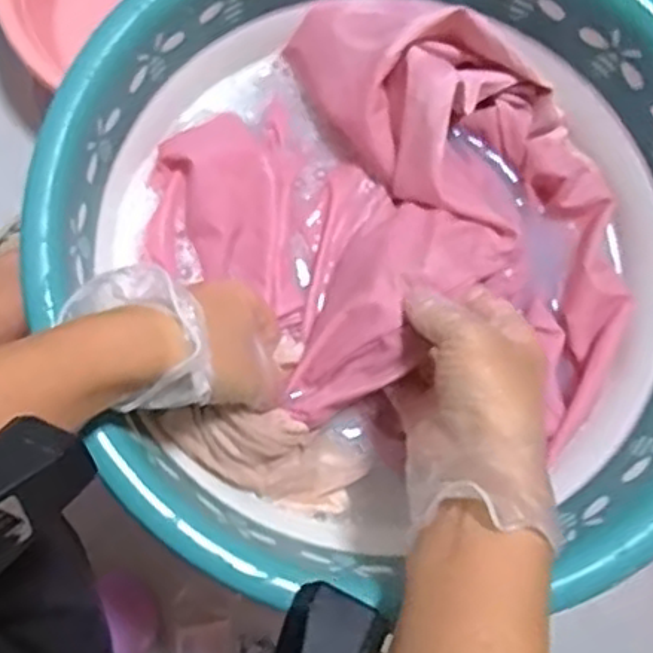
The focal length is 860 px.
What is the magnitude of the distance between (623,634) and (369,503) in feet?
1.564

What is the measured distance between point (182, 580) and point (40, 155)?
1.404 feet

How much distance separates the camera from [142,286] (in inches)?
15.66

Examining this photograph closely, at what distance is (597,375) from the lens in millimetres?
510

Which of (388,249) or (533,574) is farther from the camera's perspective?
(388,249)

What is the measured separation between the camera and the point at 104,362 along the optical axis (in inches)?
13.57

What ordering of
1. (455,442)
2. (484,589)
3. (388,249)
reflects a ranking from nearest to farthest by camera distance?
1. (484,589)
2. (455,442)
3. (388,249)

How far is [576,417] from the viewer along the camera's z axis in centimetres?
50.8

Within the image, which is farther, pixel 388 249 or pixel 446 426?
pixel 388 249

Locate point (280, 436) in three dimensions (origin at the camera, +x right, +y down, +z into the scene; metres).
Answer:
(-0.026, 0.058, 0.459)

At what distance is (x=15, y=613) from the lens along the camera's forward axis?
364 mm

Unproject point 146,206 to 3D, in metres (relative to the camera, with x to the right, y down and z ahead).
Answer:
(-0.109, -0.072, 0.501)

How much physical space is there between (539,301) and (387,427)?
11.5 cm

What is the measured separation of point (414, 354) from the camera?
457 mm

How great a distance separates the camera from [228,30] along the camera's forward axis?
0.495 metres

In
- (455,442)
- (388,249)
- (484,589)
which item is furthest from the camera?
(388,249)

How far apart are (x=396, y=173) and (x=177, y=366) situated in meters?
0.198

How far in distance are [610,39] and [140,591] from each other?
541 millimetres

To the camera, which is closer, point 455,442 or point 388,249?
point 455,442

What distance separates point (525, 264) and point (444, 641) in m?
0.266

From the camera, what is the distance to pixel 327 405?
46.4 cm

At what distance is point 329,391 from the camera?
0.466 metres

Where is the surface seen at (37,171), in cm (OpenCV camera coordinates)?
(-14.8, -7.9, 41.9)
